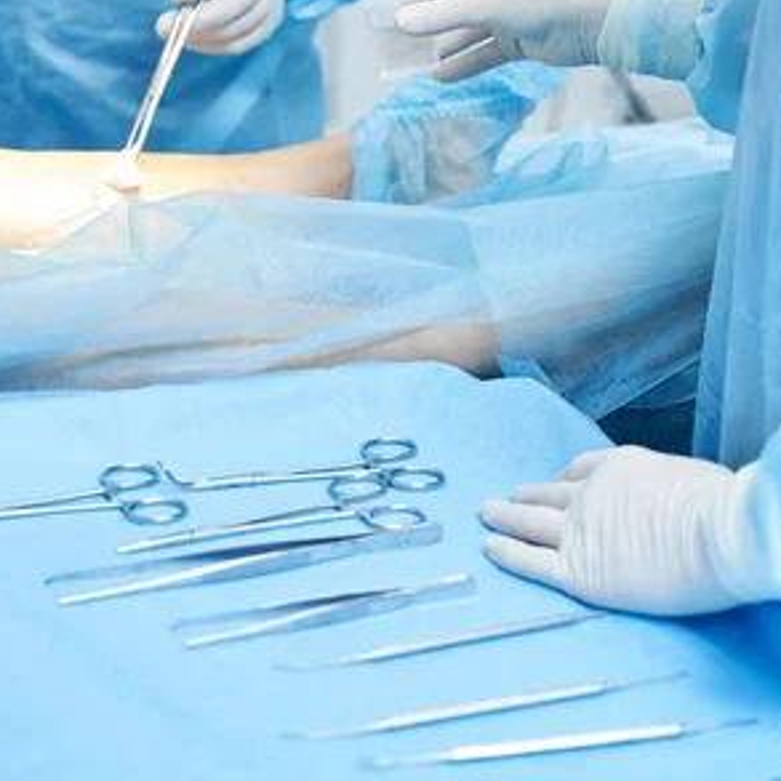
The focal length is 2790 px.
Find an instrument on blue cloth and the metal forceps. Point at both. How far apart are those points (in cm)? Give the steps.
Instrument on blue cloth: at (494, 705), depth ≈ 134.6 cm
Metal forceps: at (238, 561), depth ≈ 146.1 cm
Gap across the image ≈ 14.0 cm
Depth gap = 146.1 − 134.6 = 11.5 cm
Straight-line distance = √(gap across the image² + depth gap²) = √(14.0² + 11.5²) = 18.1 cm
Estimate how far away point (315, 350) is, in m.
1.728
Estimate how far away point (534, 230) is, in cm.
174.6
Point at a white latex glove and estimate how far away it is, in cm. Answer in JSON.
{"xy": [635, 534], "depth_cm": 142.4}
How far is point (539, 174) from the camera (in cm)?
200.4
